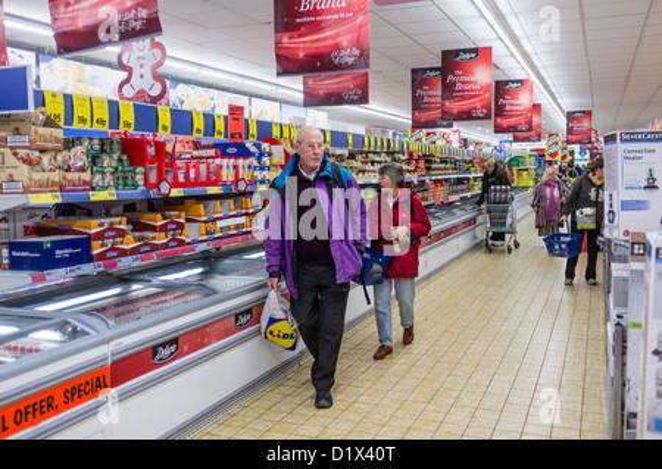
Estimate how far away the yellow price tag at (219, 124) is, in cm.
496.7
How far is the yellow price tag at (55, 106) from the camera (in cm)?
341.8
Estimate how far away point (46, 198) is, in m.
3.08
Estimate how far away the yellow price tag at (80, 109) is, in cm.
359.0
